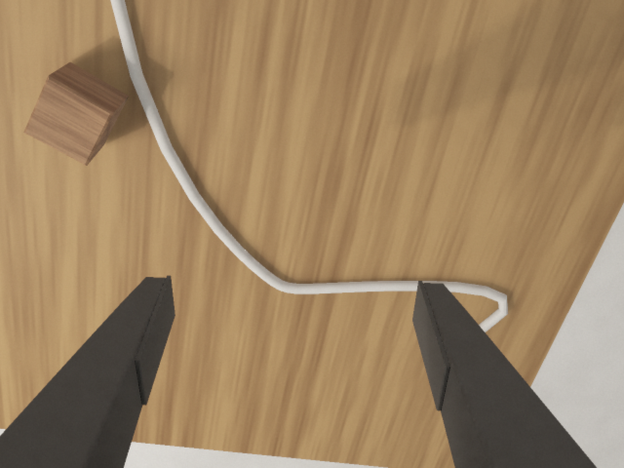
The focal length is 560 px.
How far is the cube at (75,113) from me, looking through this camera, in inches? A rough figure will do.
The depth of the cube at (75,113) is 7 in.
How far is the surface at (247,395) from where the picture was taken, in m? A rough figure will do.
Measured from the camera, the surface at (247,395) is 0.26 m away.
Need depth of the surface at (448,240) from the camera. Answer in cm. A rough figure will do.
Relative to the camera, the surface at (448,240) sits at a depth of 23 cm.
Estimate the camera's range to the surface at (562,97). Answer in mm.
Seen from the camera, the surface at (562,97) lies at a depth of 200 mm.
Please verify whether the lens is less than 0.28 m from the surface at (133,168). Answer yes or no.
Yes
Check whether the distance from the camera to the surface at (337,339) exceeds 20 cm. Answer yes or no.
Yes
